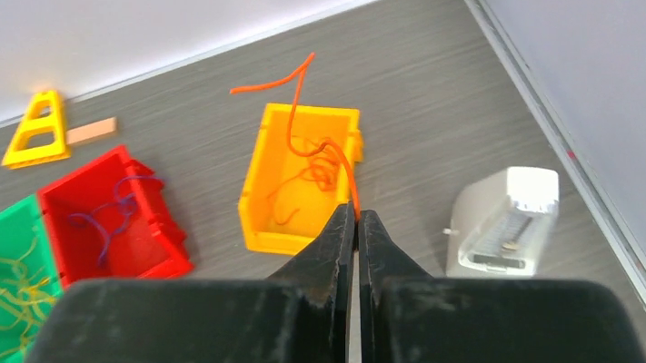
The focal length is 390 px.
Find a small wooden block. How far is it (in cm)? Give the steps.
Pixel: (100, 130)
Edge pixels: (66, 139), (115, 125)
Size in the image = sqrt((115 - 66)^2 + (139 - 125)^2) = 51 px
Physical size: about 8.2 cm
Depth = focal length * physical size / size in the image = 390 * 8.2 / 51 = 62.7 cm
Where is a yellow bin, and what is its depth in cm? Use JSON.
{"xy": [285, 205], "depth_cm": 52.4}
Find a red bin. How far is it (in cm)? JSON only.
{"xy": [145, 253], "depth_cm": 52.1}
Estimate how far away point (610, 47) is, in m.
0.42
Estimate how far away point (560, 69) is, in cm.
52.1
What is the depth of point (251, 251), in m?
0.51
